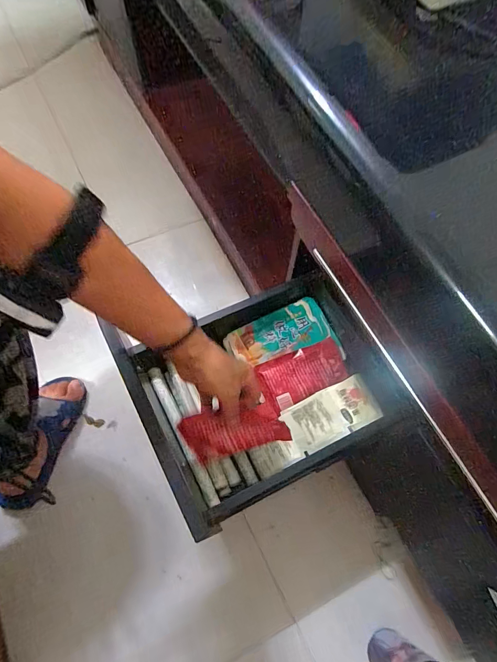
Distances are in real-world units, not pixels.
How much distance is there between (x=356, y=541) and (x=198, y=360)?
458mm

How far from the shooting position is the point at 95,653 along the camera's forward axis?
1.543 feet

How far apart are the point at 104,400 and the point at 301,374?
0.390m

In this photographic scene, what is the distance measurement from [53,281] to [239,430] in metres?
0.247

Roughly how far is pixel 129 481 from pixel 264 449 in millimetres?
282

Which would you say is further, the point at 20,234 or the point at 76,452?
the point at 76,452

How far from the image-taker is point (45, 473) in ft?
1.924

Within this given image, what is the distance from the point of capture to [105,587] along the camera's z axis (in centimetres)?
52.3

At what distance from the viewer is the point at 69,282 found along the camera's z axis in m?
0.293

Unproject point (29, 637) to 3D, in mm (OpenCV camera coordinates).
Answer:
(-339, 474, 474)

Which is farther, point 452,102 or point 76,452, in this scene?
point 76,452

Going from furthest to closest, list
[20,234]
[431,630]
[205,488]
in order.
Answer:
[431,630] → [205,488] → [20,234]

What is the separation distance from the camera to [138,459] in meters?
0.615

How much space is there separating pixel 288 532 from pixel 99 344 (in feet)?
1.627

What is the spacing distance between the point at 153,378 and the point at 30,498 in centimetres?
31.9

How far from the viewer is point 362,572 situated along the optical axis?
53.2cm

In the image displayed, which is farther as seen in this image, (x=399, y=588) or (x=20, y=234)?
(x=399, y=588)

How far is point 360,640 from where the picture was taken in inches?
19.31

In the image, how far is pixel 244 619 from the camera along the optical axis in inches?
19.43

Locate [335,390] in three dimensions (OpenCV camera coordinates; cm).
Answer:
(12.1, 9.0, 48.3)

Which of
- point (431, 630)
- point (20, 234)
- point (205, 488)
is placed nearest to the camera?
point (20, 234)

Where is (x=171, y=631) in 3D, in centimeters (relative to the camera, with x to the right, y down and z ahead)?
(-12.6, 48.6, 49.0)

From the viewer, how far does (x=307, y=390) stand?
52.1 centimetres
